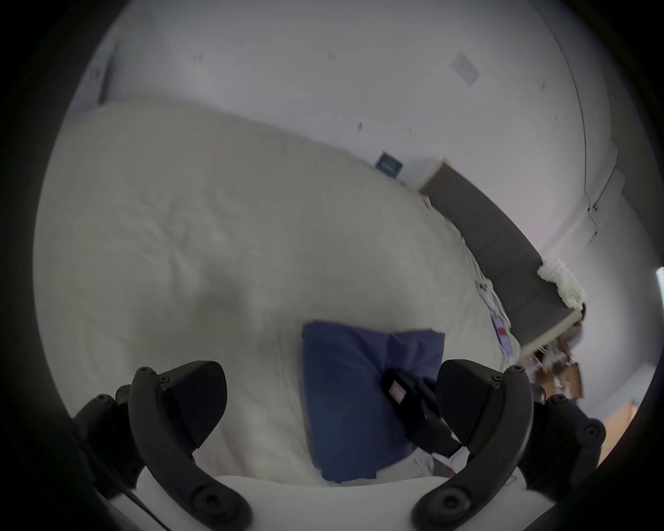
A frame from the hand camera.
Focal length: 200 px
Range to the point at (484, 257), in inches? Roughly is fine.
29

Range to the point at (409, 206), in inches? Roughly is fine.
30

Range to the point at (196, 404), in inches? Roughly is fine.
2

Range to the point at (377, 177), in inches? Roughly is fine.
34

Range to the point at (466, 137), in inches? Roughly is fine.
38

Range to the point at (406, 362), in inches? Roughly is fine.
9

